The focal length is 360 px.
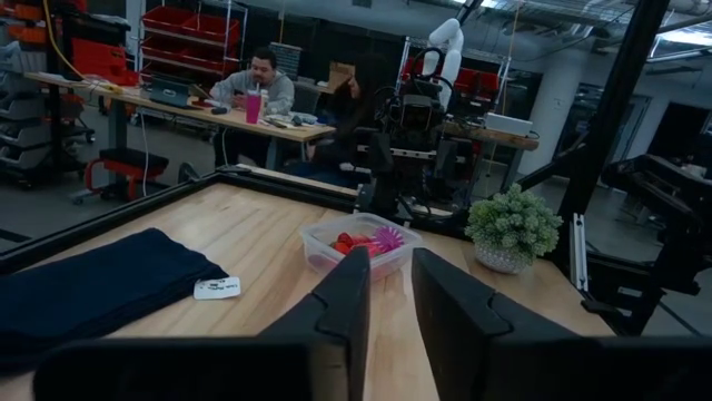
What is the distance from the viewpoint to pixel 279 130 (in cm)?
210.3

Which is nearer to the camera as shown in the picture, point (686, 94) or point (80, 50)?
point (80, 50)

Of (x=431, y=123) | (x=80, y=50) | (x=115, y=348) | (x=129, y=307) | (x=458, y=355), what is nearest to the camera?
(x=115, y=348)

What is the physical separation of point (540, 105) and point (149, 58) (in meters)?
5.61

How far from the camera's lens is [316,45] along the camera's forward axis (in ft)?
17.43

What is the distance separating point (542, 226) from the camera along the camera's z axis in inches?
22.44

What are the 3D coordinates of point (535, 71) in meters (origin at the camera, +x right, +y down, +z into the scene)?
(2.479, -1.849, 5.003)

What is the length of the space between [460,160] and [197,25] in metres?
5.63

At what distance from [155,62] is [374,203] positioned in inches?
222.08

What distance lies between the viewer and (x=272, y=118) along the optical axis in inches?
95.91

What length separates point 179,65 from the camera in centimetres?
507.2

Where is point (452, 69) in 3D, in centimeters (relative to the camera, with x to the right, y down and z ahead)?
(61.4, -88.0, 235.1)

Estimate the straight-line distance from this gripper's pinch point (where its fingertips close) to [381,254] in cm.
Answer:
40.3

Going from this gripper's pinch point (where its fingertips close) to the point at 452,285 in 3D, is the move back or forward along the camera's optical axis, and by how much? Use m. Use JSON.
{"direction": "back", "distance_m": 0.031}

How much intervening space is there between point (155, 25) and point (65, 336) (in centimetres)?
595.5

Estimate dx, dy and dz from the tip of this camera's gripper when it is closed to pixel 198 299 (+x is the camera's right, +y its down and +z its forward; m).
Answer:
(-0.189, 0.087, 0.291)

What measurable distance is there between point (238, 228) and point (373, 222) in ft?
0.74

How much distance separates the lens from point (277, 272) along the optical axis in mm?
490

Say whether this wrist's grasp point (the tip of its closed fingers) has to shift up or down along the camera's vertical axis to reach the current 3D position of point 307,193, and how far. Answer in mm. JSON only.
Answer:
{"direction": "up", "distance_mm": 43}

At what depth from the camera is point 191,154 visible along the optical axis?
11.918 ft

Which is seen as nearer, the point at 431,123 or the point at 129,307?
the point at 129,307

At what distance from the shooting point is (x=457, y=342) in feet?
0.23

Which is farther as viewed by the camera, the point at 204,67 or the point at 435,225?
the point at 204,67

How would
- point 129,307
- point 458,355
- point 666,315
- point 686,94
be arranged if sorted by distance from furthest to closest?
1. point 686,94
2. point 666,315
3. point 129,307
4. point 458,355

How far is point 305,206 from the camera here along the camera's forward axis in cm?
76.4

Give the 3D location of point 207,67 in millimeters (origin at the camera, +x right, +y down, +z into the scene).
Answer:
(-2132, -1928, 5054)

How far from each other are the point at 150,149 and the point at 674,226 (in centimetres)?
391.4
